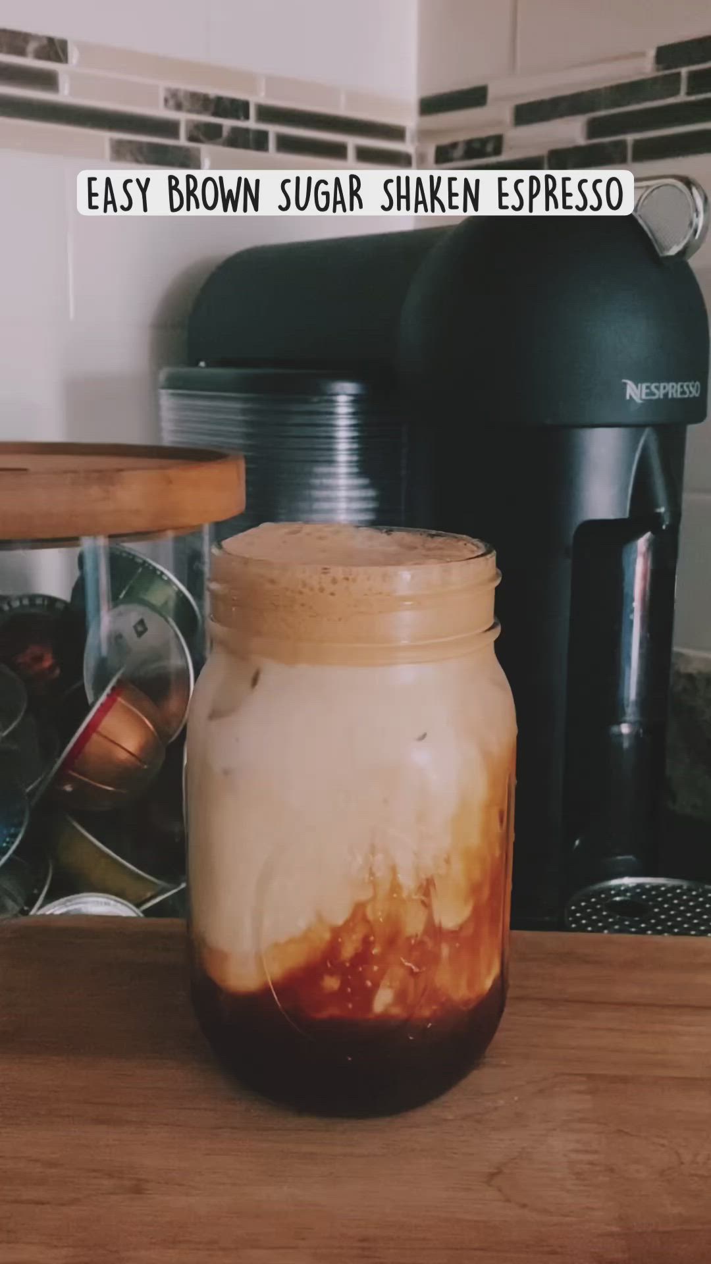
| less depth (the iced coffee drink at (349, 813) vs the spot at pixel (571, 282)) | The iced coffee drink at (349, 813) |
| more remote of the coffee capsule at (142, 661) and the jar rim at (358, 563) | The coffee capsule |
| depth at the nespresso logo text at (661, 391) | 24.2 inches |
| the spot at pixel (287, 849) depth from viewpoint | 18.5 inches |
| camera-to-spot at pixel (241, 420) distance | 28.9 inches |
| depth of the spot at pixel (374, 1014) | 18.7 inches |
